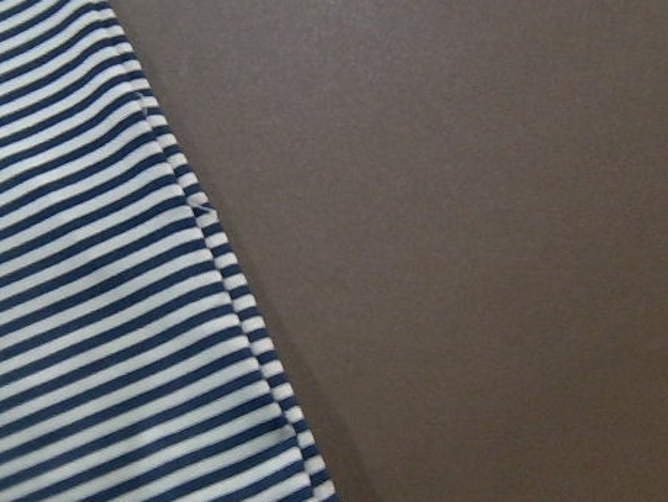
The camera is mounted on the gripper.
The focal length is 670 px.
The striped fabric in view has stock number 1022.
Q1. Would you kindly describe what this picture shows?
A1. A piece of navy and white striped fabric with a seamed edge lies on the left side of a plain brown surface.

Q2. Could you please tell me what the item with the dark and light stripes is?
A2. It is a piece of striped cloth, possibly part of a garment.

Q3. how far away is point <67, 407> from the camera in this shot
No need to be exact.
A3. ~17 centimetres

Q4. What's the z-distance of point <155, 228> from the camera? No need to be exact.
A4. ~18 centimetres

Q5. Guess how far point <544, 426> is from the lens. No need to be exact.
A5. ~17 centimetres

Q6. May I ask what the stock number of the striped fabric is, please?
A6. Stock number 1022

Q7. distance from camera to the shirt at <26, 323>? No need to be exact.
A7. ~18 centimetres

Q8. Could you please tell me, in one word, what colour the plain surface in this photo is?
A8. Brown

